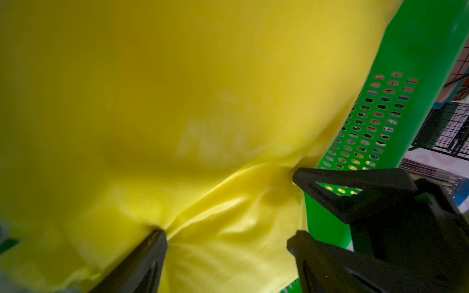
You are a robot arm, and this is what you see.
- end effector centering move for the green basket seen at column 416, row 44 (millimeters): 156 right, 97 up
- fingertip plane to the green basket (millimeters): 96
